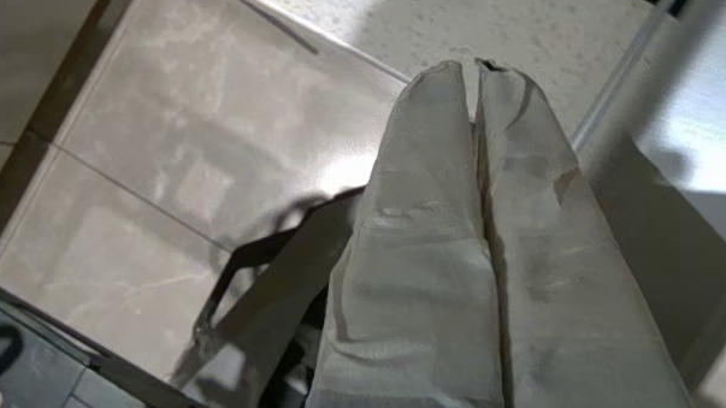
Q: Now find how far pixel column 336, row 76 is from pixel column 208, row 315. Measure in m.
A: 0.43 m
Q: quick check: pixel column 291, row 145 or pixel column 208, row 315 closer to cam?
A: Pixel column 208, row 315
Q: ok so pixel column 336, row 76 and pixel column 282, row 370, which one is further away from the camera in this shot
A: Pixel column 336, row 76
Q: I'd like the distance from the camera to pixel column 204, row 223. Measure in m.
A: 1.30 m
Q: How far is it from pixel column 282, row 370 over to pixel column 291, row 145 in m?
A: 0.39 m
